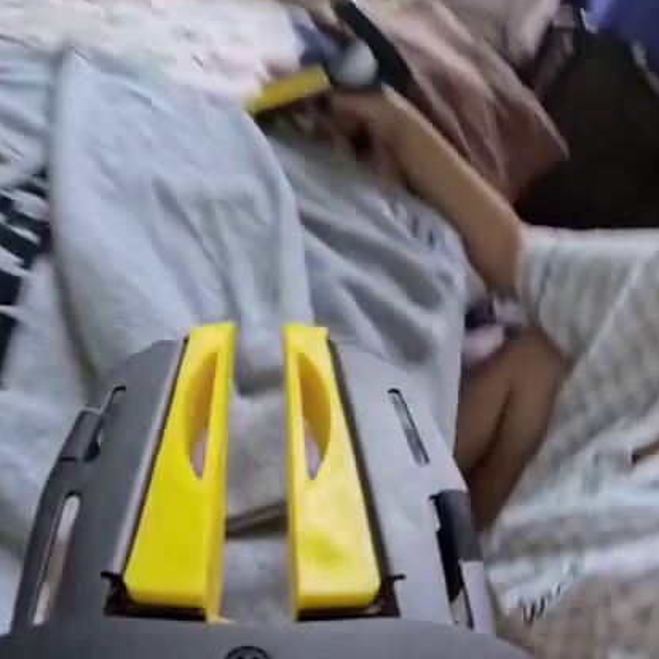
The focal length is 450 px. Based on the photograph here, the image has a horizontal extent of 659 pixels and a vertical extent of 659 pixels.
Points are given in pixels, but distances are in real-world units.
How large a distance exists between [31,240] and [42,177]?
8.1 cm

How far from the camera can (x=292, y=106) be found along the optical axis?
1.668 feet

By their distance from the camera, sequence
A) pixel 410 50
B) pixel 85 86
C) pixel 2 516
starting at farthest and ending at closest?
pixel 410 50 > pixel 85 86 > pixel 2 516

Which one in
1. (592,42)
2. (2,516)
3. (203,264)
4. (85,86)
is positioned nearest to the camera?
(2,516)

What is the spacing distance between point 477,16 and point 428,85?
1111 mm

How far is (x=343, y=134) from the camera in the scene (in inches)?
21.11

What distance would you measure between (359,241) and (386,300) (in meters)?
0.066

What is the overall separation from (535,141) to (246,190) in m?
0.559

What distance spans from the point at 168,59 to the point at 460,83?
0.437m

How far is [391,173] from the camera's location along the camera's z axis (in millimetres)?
531

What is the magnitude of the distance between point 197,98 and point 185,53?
0.239 m

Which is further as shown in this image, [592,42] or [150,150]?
[592,42]

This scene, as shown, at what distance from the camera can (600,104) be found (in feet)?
3.082

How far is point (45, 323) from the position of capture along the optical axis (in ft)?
0.744

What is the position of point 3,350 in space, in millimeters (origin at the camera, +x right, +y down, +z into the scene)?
(-180, 13, 208)

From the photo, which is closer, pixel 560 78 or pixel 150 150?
pixel 150 150

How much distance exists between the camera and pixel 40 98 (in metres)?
0.372

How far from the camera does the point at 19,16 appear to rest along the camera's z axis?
538 millimetres

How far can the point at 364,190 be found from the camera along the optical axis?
1.579 feet

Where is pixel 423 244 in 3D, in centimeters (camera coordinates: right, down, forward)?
(9.7, -8.4, 44.7)

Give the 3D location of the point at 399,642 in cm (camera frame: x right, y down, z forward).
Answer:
(1.1, 4.2, 5.3)

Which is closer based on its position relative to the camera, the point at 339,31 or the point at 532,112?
the point at 339,31

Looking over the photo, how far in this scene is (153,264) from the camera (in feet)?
0.915
